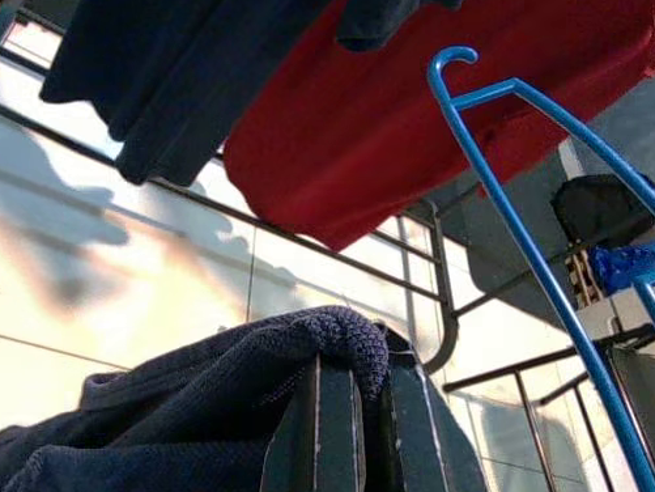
The navy cloth at pixel 160,463 and point 60,139 sit about thirty-six inches from each other.
distance from point 34,323 to point 241,280 is roughly fourteen inches
In this image, the depth of the navy cloth at pixel 160,463 is roughly four inches.
In terms of distance to the camera, between point 411,325 and point 285,295 the larger belongs to point 411,325.
